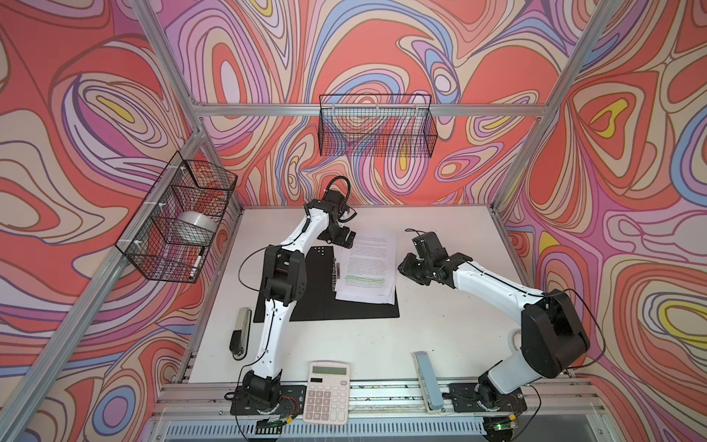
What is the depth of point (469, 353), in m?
0.830
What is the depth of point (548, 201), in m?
0.939
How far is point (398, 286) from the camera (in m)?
0.979
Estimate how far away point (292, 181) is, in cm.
117.4
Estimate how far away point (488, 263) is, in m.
1.053
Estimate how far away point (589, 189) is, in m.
0.774
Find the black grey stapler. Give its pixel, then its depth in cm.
(238, 342), 79.8 cm
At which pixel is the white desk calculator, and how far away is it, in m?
(329, 382), 0.755 m
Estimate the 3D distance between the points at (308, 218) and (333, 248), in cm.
37.4
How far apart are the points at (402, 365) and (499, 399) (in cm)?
26.0
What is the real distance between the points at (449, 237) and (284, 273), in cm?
74.3
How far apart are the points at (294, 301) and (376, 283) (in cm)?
39.3
